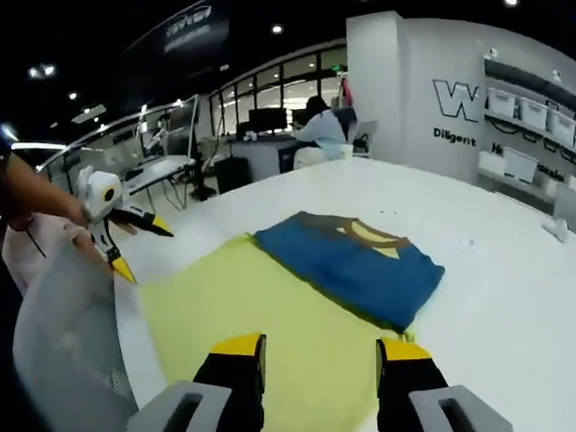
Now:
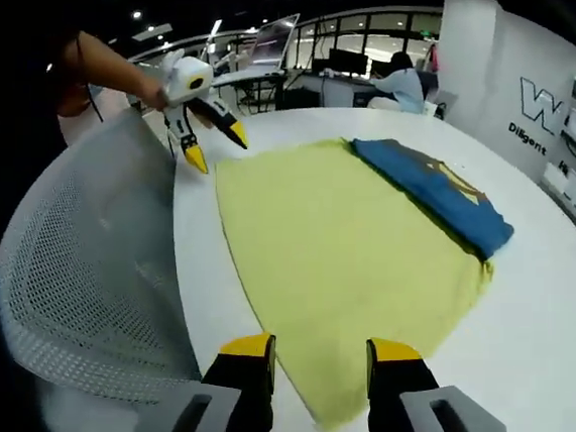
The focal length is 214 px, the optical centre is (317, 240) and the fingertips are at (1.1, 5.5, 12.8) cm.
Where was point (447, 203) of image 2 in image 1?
[357, 276]
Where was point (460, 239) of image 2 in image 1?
[372, 318]
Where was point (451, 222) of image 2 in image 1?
[359, 303]
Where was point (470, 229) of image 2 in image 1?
[383, 301]
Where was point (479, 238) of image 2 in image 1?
[394, 308]
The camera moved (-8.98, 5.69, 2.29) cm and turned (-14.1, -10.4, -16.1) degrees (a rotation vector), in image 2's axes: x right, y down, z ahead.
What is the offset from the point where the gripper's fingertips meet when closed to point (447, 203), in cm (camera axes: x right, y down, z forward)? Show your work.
Match in image 1: (357, 276)
Lens distortion: too large to triangulate
Estimated depth ≈ 27.8 cm
Right of the camera ≈ 19.6 cm
Down from the camera ≈ -5.6 cm
Offset = (right, down, depth) − fingertips = (19.6, -5.6, 27.8) − (1.1, 5.5, 12.8) = (18.5, -11.1, 15.0) cm
Between the fingers? no
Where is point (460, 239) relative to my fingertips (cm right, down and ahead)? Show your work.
Match in image 1: (372, 318)
Lens distortion: too large to triangulate
Estimated depth ≈ 23.4 cm
Right of the camera ≈ 18.6 cm
Down from the camera ≈ -0.1 cm
Offset = (right, down, depth) − fingertips = (18.6, -0.1, 23.4) − (1.1, 5.5, 12.8) = (17.5, -5.6, 10.6) cm
Between the fingers? no
